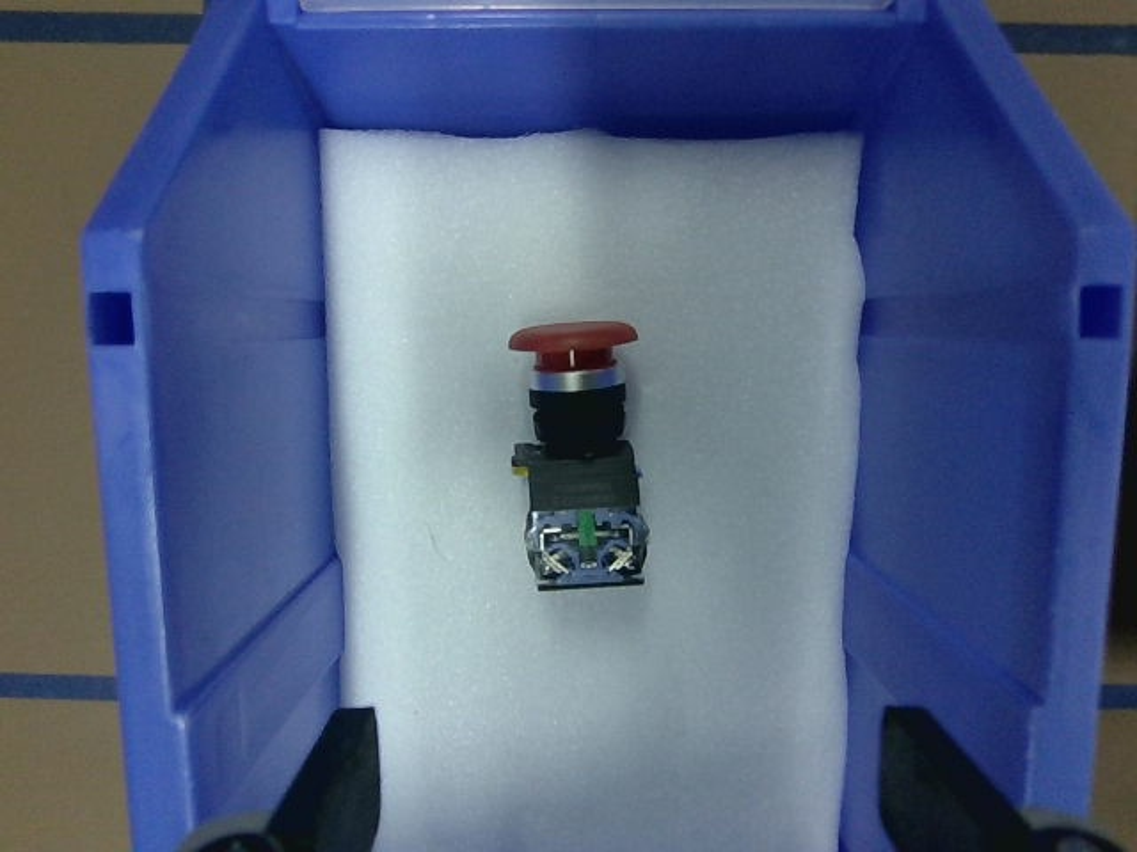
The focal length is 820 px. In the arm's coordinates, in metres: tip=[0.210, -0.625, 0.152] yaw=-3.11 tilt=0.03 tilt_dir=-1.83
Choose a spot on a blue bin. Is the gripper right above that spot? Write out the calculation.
Blue bin: at (997, 247)
Going straight down, the gripper lands at: (610, 573)
Error right in the image ≈ 0.085 m
Error up in the image ≈ 0.094 m
Image right, in the arm's axes = (cos(yaw), sin(yaw)) = (cos(-3.11), sin(-3.11)) = (-1.000, -0.032)
Image up, in the arm's axes = (-sin(yaw), cos(yaw)) = (0.032, -1.000)
Move = error right × image right + error up × image up = 0.085 × (-1.000, -0.032) + 0.094 × (0.032, -1.000) = (-0.082, -0.097) m
Target = tip + move = (0.210, -0.625) + (-0.082, -0.097) = (0.128, -0.722) m
Length of the move = √((-0.082)² + (-0.097)²) = 0.127 m
Lined up (within 0.02 m)? 0.127 ≥ 0.02, so no
